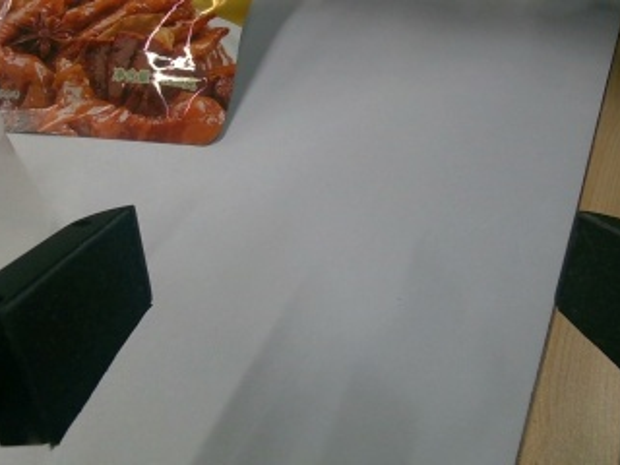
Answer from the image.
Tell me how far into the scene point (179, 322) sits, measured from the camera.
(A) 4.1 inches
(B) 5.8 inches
B
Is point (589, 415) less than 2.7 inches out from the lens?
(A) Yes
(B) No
B
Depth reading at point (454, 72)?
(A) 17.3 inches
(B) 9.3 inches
B
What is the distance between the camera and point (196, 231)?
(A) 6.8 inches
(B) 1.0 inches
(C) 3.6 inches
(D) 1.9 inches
A
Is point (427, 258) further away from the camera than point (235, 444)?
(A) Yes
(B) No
A
